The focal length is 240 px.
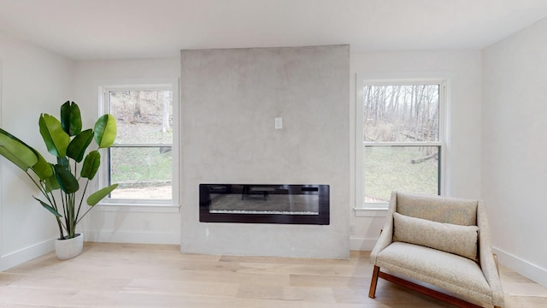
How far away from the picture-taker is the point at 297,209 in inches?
109

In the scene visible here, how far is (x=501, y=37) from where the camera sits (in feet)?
8.10

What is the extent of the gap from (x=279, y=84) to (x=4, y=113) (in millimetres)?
2781

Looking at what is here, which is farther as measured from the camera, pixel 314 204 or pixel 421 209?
pixel 314 204

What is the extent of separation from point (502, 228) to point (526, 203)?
405 mm

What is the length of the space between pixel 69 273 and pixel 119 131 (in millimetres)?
1667

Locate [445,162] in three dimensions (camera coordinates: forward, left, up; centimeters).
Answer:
(287, -203, -11)

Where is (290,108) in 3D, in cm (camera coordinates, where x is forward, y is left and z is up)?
(273, -19, 51)

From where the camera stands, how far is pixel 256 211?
280 centimetres

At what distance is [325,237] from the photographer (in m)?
2.72

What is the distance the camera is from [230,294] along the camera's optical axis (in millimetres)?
2027

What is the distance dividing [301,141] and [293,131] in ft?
0.47

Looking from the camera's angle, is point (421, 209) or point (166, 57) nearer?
point (421, 209)

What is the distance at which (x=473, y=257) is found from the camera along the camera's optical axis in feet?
6.40

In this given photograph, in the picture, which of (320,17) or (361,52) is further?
(361,52)

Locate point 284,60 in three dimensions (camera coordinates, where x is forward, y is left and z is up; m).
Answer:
(2.72, -0.12, 1.04)

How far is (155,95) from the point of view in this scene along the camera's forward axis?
3.17 meters

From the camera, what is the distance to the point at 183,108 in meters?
2.80

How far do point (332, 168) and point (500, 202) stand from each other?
178 centimetres

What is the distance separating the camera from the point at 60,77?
2975 mm

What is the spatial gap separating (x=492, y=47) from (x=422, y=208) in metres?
1.95
